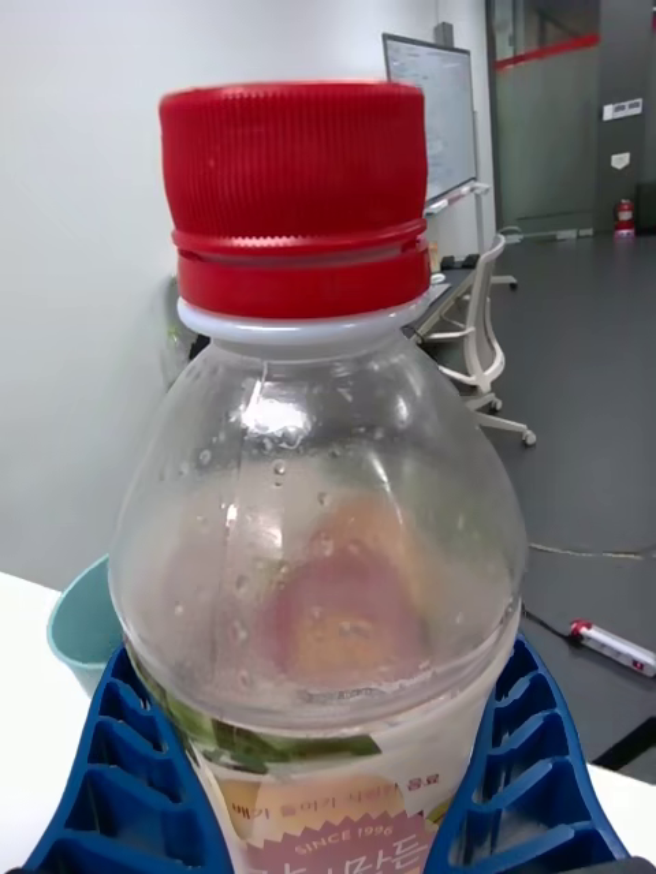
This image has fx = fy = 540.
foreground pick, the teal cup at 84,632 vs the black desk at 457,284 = teal cup
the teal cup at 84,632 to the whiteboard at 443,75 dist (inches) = 162.3
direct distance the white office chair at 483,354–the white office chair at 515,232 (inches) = 187.2
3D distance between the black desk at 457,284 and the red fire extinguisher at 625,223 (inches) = 175.2
